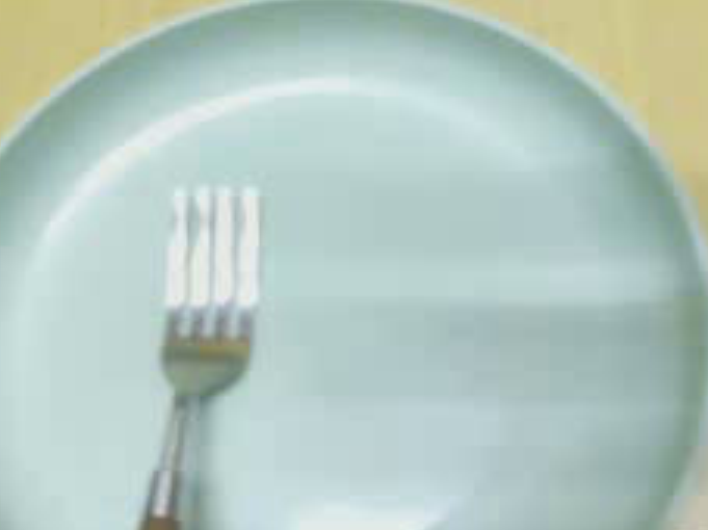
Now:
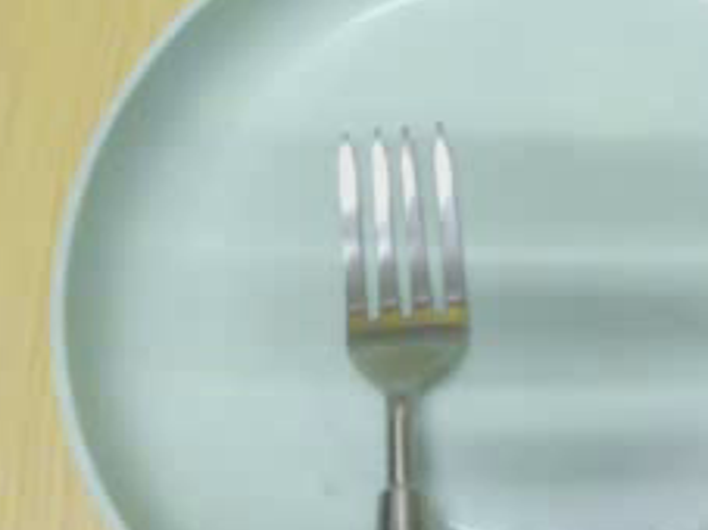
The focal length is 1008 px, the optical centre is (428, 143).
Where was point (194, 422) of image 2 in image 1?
[30, 443]
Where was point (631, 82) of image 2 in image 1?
[372, 179]
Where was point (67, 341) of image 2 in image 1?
out of view
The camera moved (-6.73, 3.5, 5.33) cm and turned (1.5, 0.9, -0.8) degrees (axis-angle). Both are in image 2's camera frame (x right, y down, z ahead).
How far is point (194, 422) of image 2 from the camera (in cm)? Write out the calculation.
In image 1: (30, 443)
Lens distortion: too large to triangulate
Depth ≈ 19.0 cm
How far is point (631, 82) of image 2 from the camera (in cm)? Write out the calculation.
In image 1: (372, 179)
Lens distortion: too large to triangulate
Depth ≈ 22.9 cm
